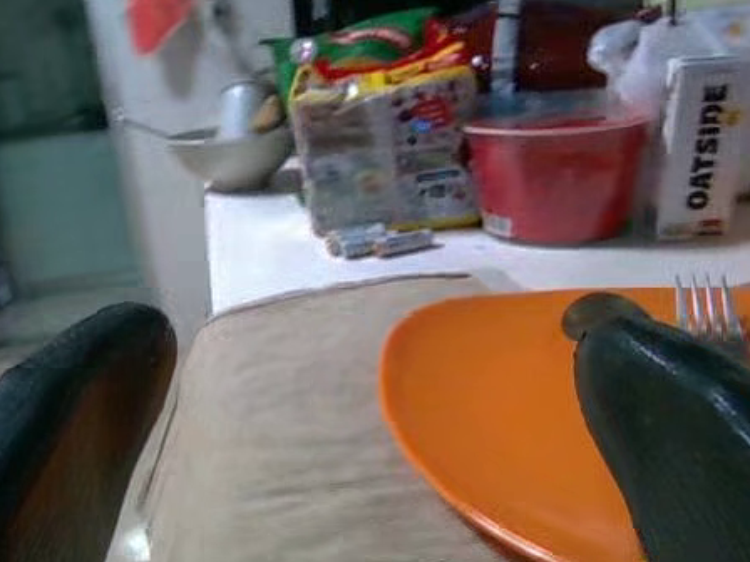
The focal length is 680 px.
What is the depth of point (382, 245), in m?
0.49
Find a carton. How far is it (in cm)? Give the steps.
Position in the image: (708, 144)
Endpoints: (693, 236), (709, 56)
Span in the image = √((709 − 693)² + (236 − 56)²) = 181 px
Real span ≈ 11.4 cm
Depth = focal length × real span / span in the image = 680 × 11.4 / 181 = 42.8 cm
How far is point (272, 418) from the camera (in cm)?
27.7
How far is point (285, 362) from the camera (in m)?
0.33
